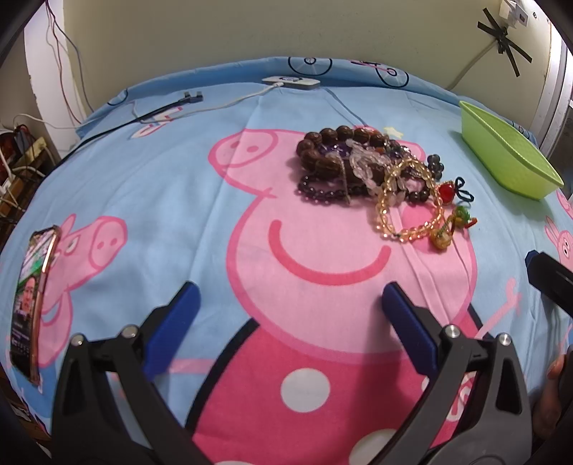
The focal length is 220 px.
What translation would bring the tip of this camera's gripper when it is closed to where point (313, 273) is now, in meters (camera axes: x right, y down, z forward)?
(0.014, -0.009, -0.010)

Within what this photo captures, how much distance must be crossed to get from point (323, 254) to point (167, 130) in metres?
0.252

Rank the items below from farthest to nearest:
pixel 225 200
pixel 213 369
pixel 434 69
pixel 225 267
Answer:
pixel 434 69, pixel 225 200, pixel 225 267, pixel 213 369

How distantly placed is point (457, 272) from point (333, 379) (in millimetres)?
105

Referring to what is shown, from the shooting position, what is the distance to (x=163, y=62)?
1.026ft

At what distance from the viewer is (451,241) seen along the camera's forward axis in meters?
0.124

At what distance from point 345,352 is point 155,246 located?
0.133m

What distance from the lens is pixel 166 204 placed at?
0.505ft

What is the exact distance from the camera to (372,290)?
0.112 m

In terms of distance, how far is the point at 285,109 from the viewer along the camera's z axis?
0.831ft

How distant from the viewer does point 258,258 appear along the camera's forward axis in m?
0.126

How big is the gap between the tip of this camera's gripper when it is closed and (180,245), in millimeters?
73

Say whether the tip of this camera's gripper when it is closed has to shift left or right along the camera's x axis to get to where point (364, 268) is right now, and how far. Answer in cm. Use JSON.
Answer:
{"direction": "right", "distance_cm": 4.4}

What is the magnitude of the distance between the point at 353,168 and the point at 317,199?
0.033 meters

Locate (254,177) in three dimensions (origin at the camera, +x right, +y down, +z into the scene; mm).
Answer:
(-27, -38, 170)

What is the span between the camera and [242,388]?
0.082m

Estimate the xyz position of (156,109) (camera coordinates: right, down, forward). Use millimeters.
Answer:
(-227, -200, 290)

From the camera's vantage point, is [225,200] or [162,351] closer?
[162,351]

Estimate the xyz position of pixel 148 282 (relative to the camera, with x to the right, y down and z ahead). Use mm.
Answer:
(-86, 35, 114)

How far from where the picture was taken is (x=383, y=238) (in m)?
0.133

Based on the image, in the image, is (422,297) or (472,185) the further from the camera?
(472,185)

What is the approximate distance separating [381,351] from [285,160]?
0.159 m

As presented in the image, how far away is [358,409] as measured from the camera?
0.074 metres

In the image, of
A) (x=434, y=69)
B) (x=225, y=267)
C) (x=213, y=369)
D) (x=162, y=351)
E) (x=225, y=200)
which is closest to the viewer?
(x=162, y=351)

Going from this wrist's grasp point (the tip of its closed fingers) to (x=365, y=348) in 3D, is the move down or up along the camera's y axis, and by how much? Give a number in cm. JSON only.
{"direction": "down", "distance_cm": 2.6}

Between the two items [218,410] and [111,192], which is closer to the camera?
[218,410]

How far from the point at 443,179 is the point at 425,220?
0.071 meters
